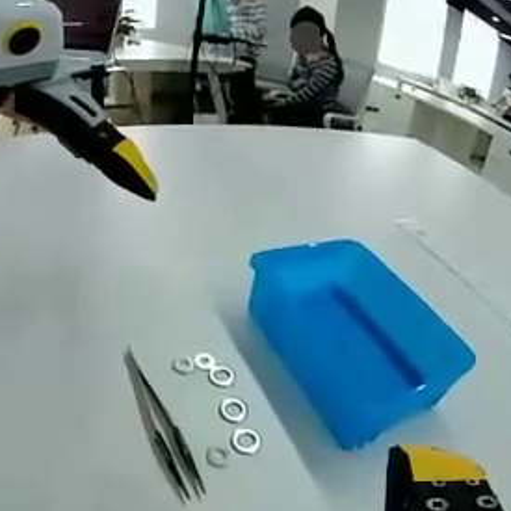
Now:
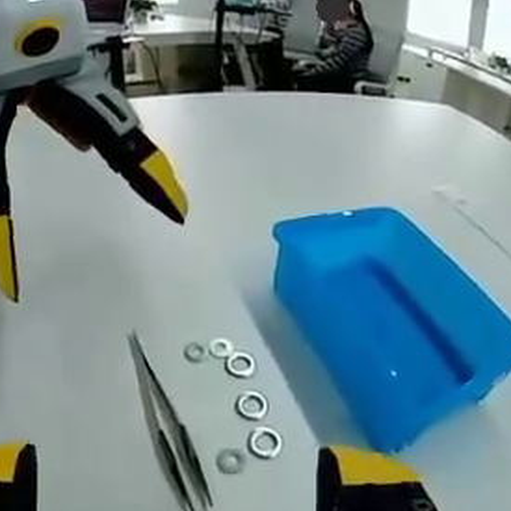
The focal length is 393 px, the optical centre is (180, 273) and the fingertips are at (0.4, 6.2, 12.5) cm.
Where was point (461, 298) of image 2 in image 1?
[415, 318]
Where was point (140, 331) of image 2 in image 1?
[134, 348]
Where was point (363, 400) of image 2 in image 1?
[328, 405]
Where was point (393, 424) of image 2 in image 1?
[355, 426]
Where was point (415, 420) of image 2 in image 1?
[373, 423]
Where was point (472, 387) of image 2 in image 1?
[424, 394]
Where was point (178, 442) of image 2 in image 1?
[173, 441]
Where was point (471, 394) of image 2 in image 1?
[423, 401]
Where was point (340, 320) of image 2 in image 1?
[309, 337]
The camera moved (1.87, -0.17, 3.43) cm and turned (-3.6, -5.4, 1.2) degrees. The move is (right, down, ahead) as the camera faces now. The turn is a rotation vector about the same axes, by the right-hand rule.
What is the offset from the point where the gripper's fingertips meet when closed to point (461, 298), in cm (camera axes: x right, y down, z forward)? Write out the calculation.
Match in image 1: (415, 318)
Lens distortion: too large to triangulate
Depth by eye ≈ 22.6 cm
Right of the camera ≈ 19.9 cm
Down from the camera ≈ 1.7 cm
Offset = (right, down, depth) - fingertips = (19.9, 1.7, 22.6) - (0.4, 6.2, 12.5) = (19.5, -4.5, 10.1) cm
Between the fingers? no
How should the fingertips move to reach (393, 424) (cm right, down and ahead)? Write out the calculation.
Match in image 1: (355, 426)
Lens distortion: too large to triangulate
Depth by eye ≈ 16.9 cm
Right of the camera ≈ 10.8 cm
Down from the camera ≈ 7.7 cm
Offset = (right, down, depth) - fingertips = (10.8, 7.7, 16.9) - (0.4, 6.2, 12.5) = (10.4, 1.5, 4.4) cm
Between the fingers? no
